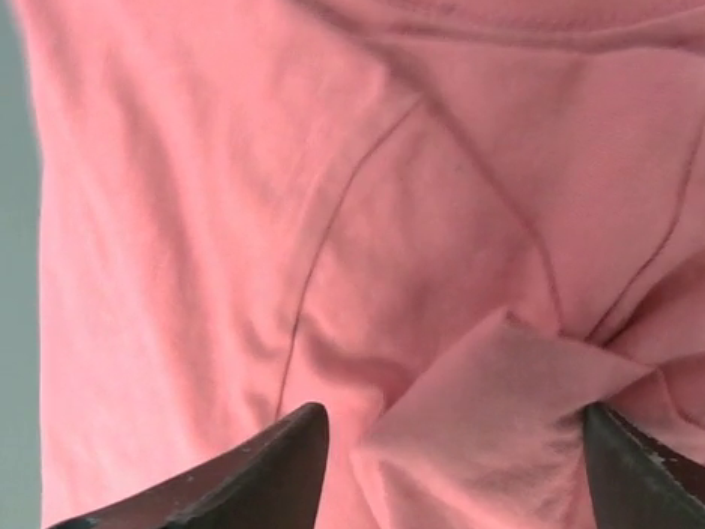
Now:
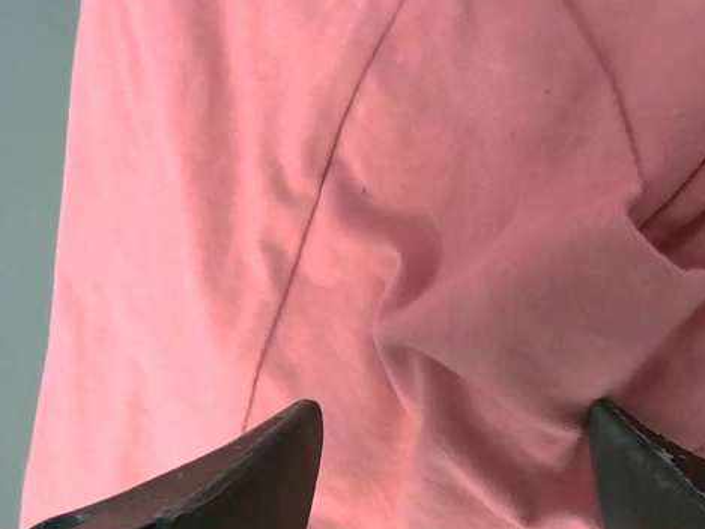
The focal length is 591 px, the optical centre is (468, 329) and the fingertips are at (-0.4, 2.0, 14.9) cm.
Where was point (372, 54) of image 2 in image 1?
[325, 231]
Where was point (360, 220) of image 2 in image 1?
[333, 367]
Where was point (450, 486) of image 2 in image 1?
out of view
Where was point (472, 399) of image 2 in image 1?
[444, 514]
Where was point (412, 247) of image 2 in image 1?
[384, 384]
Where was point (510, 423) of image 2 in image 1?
out of view
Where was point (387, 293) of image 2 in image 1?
[364, 425]
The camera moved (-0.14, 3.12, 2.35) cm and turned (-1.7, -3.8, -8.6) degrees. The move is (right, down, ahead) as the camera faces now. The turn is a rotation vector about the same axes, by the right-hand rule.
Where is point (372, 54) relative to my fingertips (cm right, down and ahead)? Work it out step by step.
In image 1: (325, 231)
Lens distortion: small
Without the rotation = (325, 231) rotated by (1.7, 3.8, 8.6) degrees = (382, 197)
Parallax in y = 197 - 54 = 143 px
Pixels from centre = 197 - 329 = -132 px
Depth = (focal length · move down - pixels from centre · move ahead) / parallax = (591 · 3.12 - (-132) · 2.35) / 143 = (1843.92 - (-310.2)) / 143 = 2154.12 / 143 = 15.1 cm
Right of the camera = (x - centre x) · depth / focal length = (372 - 468) · 15.1 / 591 = -2.5 cm
Down from the camera = (y - centre y) · depth / focal length = (54 - 329) · 15.1 / 591 = -7.0 cm
Offset = (right, down, depth) - fingertips = (-2.5, -7.0, 15.1) - (-0.4, 2.0, 14.9) = (-2.1, -9.0, 0.2) cm
Would the fingertips close on that exact spot? no
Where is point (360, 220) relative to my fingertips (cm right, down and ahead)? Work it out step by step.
In image 1: (333, 367)
Lens distortion: small
Without the rotation = (333, 367) rotated by (1.7, 3.8, 8.6) degrees = (371, 332)
Parallax in y = 332 - 220 = 112 px
Pixels from centre = 332 - 329 = 3 px
Depth = (focal length · move down - pixels from centre · move ahead) / parallax = (591 · 3.12 - 3 · 2.35) / 112 = (1843.92 - 7.05) / 112 = 1836.87 / 112 = 16.4 cm
Right of the camera = (x - centre x) · depth / focal length = (360 - 468) · 16.4 / 591 = -3.0 cm
Down from the camera = (y - centre y) · depth / focal length = (220 - 329) · 16.4 / 591 = -3.0 cm
Offset = (right, down, depth) - fingertips = (-3.0, -3.0, 16.4) - (-0.4, 2.0, 14.9) = (-2.6, -5.0, 1.5) cm
Would the fingertips close on that exact spot? no
